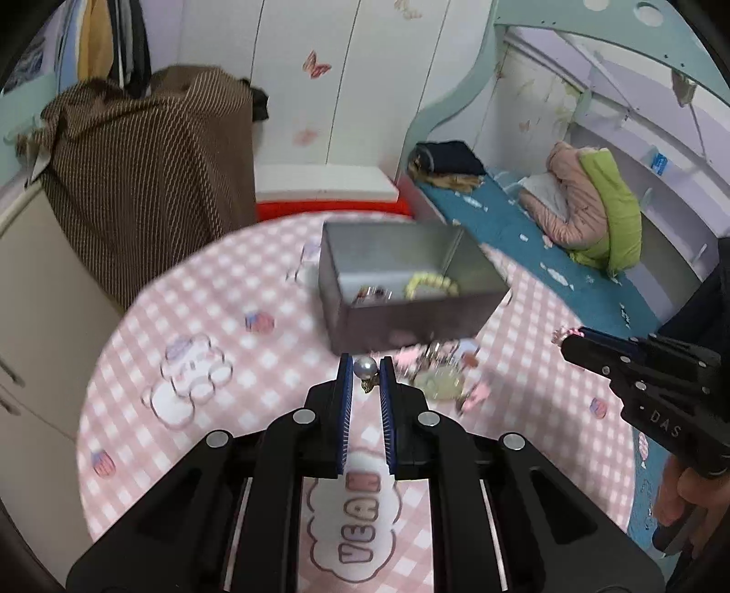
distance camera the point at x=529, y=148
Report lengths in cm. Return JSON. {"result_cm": 137.0}
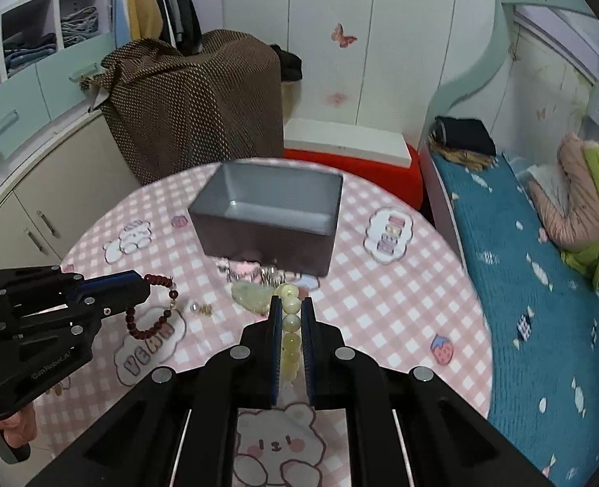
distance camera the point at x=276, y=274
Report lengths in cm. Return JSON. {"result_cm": 26.1}
